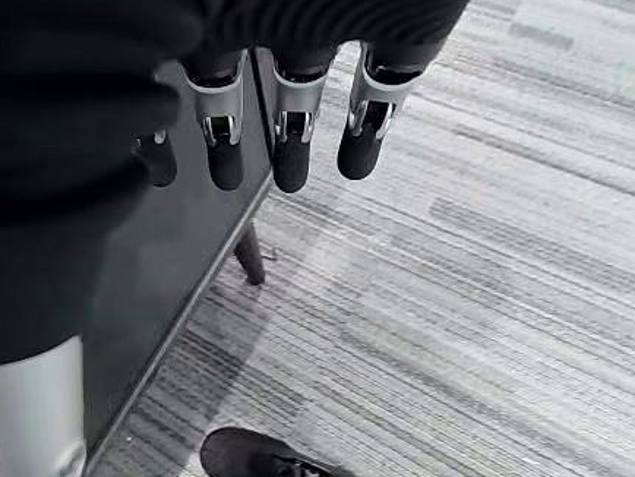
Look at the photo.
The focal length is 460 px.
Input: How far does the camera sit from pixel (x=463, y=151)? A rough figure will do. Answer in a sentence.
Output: That's 0.69 m.
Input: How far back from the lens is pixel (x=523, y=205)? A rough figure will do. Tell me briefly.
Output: Close to 0.66 m.
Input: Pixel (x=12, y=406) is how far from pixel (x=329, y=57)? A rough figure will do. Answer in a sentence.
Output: It's about 0.10 m.
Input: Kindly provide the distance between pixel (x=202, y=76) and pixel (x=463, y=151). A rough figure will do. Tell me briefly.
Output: Around 0.62 m, point to point.
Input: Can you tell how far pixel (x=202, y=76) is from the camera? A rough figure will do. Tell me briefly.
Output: Estimated at 0.12 m.
